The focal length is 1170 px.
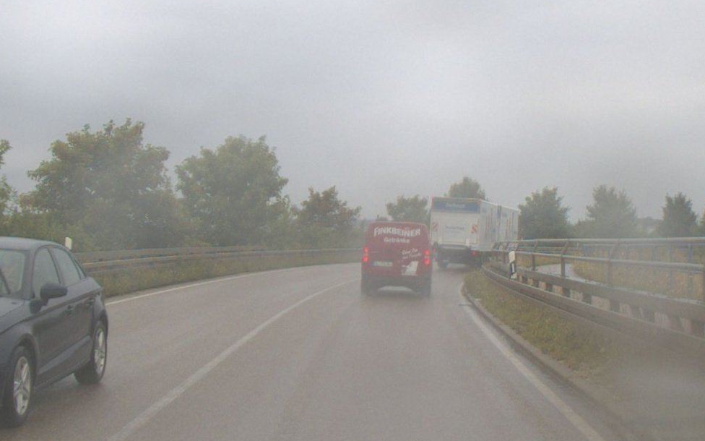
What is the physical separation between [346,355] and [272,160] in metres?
43.1

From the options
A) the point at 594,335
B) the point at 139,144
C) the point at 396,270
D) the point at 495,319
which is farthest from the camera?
the point at 139,144

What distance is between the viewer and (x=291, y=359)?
1511cm

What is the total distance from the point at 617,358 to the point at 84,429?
652 cm

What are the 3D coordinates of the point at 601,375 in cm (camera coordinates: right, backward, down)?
(270, -1258, 161)

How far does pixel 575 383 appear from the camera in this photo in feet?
40.4

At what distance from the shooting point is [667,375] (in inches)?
445

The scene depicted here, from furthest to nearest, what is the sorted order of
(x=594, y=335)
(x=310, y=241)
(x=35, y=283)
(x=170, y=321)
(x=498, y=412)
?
(x=310, y=241)
(x=170, y=321)
(x=594, y=335)
(x=35, y=283)
(x=498, y=412)

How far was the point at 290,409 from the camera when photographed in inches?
418

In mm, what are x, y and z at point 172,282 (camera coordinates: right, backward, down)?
(-4913, -31968, 1620)

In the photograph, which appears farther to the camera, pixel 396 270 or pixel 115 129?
pixel 115 129

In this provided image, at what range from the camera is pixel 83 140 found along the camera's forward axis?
139 ft

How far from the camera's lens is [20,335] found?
9483mm

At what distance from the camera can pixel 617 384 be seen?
11.9 meters

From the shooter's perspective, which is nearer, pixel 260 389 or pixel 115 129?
pixel 260 389

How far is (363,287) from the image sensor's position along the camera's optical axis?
29.9 meters

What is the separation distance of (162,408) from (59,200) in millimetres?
33844

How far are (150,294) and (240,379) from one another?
17402mm

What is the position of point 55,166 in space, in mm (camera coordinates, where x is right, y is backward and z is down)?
(-11016, -43644, -1889)

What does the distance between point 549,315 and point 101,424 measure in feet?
40.0

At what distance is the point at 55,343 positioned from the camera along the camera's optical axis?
370 inches

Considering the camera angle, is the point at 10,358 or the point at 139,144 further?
the point at 139,144

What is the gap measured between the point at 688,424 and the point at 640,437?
0.42 metres
